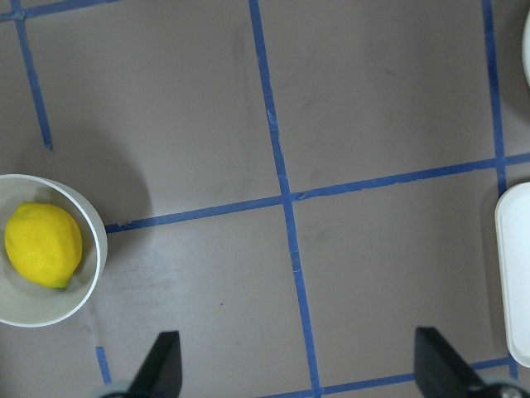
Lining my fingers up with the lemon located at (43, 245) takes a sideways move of 23.2 cm to the left.
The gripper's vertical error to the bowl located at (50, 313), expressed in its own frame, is 8.3 cm down.
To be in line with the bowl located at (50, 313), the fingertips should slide 23.2 cm to the left.
